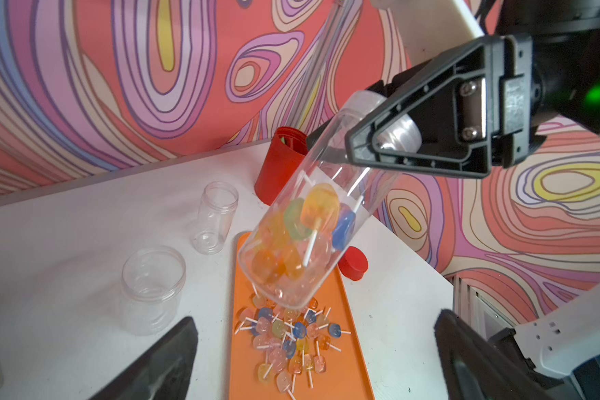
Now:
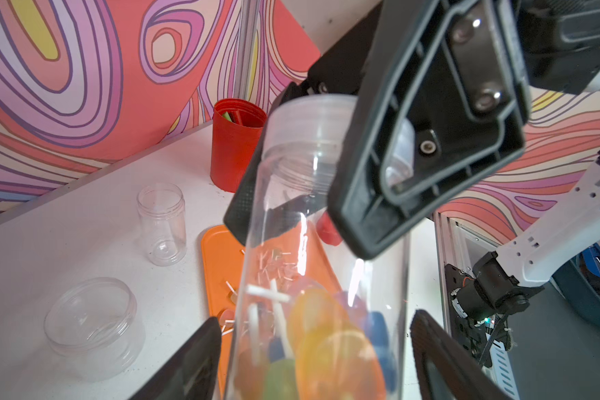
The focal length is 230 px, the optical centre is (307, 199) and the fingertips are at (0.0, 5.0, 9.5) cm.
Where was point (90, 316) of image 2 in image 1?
[152, 274]
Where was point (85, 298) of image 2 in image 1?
[152, 258]
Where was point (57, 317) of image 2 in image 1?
[132, 265]
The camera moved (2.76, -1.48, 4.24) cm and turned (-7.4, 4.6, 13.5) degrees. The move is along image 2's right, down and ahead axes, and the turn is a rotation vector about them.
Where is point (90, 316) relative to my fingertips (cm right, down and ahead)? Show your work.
Match in image 1: (152, 274)
Lens distortion: small
With the camera's turn undone = (152, 274) rotated by (7.4, -4.6, -13.5) degrees = (151, 282)
Parallax in x = 151 - 90 = 61 px
Pixels from centre = 151 - 307 = -156 px
Depth = (focal length * move right - pixels from centre * move ahead) / parallax = (230 * 2.76 - (-156) * 4.24) / 61 = (634.8 - (-661.44)) / 61 = 1296.24 / 61 = 21.2 cm
Right of the camera: about -20.1 cm
Down from the camera: about 10.2 cm
Offset = (right, down, depth) - fingertips = (-20.1, 10.2, 21.2) - (0.0, 5.0, 9.5) = (-20.1, 5.2, 11.7) cm
Between the fingers? no
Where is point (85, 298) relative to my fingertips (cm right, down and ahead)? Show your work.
Match in image 1: (152, 258)
Lens distortion: small
With the camera's turn undone = (152, 258) rotated by (7.4, -4.6, -13.5) degrees = (145, 267)
Parallax in x = 145 - 85 = 60 px
Pixels from centre = 145 - 307 = -162 px
Depth = (focal length * move right - pixels from centre * move ahead) / parallax = (230 * 2.76 - (-162) * 4.24) / 60 = (634.8 - (-686.88)) / 60 = 1321.68 / 60 = 22.0 cm
Right of the camera: about -21.3 cm
Down from the camera: about 8.9 cm
Offset = (right, down, depth) - fingertips = (-21.3, 8.9, 22.0) - (0.0, 5.0, 9.5) = (-21.3, 3.9, 12.5) cm
Between the fingers? no
